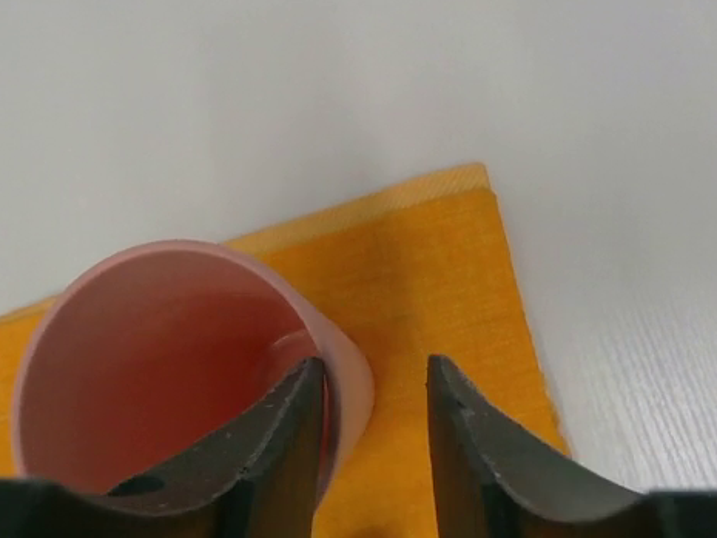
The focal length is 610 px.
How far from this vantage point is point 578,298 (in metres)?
0.249

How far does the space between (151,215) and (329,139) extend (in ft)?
0.318

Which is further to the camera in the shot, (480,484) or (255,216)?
(255,216)

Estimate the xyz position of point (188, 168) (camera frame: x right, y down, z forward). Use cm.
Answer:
(-8.4, -4.9, 30.4)

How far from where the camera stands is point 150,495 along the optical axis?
0.071 meters

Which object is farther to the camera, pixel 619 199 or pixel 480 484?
pixel 619 199

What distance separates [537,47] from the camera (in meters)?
0.269

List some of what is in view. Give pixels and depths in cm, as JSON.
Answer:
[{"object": "upright pink cup", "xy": [161, 359], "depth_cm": 21.3}]

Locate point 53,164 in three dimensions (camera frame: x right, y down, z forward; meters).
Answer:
(-0.160, -0.055, 0.325)

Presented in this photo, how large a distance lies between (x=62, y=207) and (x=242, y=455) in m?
0.276

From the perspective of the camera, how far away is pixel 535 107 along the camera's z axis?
0.265 meters

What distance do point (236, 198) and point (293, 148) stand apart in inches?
1.43

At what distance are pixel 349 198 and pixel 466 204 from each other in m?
0.054

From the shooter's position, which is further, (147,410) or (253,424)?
(147,410)

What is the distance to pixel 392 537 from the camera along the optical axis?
9.96 inches

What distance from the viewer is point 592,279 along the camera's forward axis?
24.9 centimetres

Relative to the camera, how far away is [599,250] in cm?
25.0

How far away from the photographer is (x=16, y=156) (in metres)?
0.332
